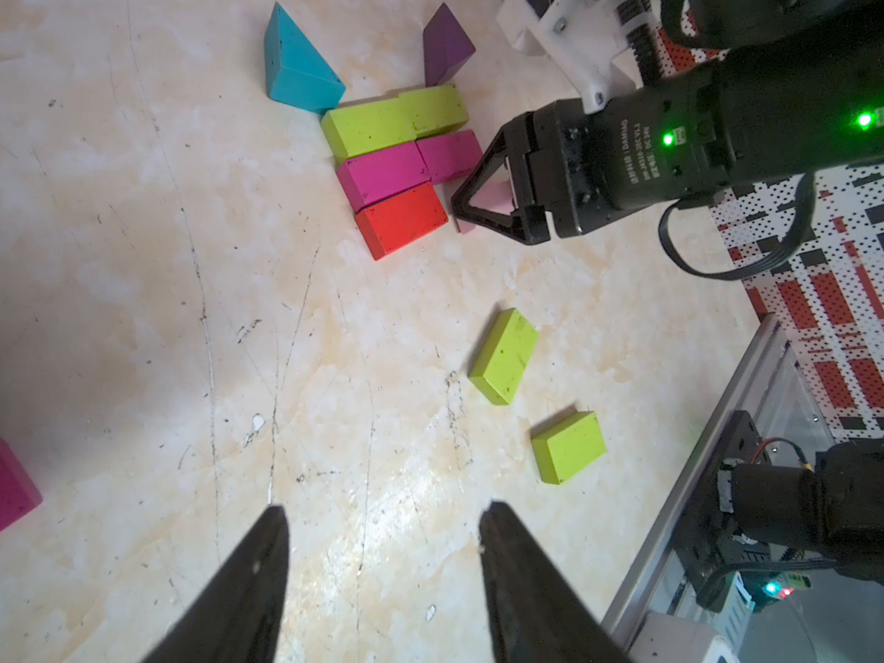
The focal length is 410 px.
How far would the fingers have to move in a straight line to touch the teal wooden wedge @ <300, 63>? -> 22.6 cm.
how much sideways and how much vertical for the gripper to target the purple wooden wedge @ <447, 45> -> Right by 4.7 cm / up by 10.7 cm.
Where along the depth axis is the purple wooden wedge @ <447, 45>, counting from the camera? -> 30.4 cm.
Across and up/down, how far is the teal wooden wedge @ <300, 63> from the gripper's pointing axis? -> Left by 4.8 cm / up by 9.4 cm.
